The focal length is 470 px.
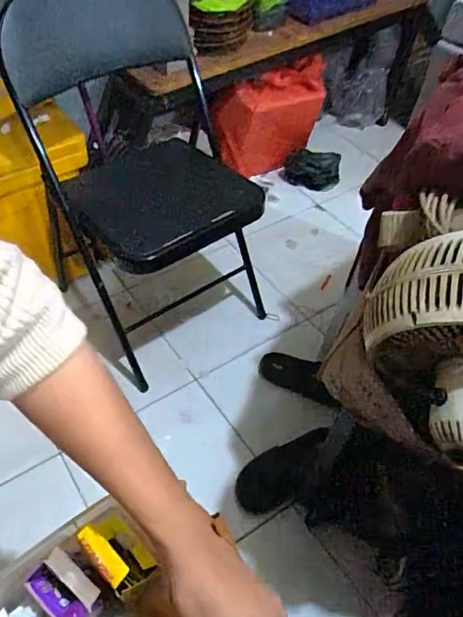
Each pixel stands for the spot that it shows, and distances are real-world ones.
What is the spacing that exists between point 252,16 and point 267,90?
216 millimetres

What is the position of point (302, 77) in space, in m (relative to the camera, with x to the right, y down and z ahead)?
(0.222, -0.752, 1.641)

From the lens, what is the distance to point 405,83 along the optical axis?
6.726ft

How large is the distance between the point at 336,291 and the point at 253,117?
0.71m

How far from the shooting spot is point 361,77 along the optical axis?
197.6 cm

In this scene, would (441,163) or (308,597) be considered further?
(308,597)

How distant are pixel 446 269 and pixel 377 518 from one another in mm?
765

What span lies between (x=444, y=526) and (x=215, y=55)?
138.4 cm

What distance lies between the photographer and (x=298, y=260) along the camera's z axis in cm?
165.7

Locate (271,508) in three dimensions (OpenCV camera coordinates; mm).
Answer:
(88, 461, 1060)

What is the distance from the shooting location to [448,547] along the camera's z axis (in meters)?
0.97

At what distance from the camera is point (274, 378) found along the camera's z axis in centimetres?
124.5

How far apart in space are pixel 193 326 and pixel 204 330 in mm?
36

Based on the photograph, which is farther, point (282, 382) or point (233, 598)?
point (282, 382)

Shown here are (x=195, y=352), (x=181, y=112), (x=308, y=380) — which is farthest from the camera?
(x=181, y=112)

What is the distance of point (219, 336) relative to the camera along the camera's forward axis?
54.72 inches

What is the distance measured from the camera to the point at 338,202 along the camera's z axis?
179.7 centimetres

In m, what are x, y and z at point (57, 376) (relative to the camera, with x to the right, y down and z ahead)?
(-0.118, 0.047, 0.305)

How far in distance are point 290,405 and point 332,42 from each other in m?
1.38

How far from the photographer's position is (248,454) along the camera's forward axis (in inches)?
44.96

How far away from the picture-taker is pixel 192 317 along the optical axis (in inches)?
56.01

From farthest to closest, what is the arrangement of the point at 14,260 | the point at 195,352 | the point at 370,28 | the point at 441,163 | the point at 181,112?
the point at 370,28 → the point at 181,112 → the point at 195,352 → the point at 441,163 → the point at 14,260

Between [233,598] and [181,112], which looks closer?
[233,598]
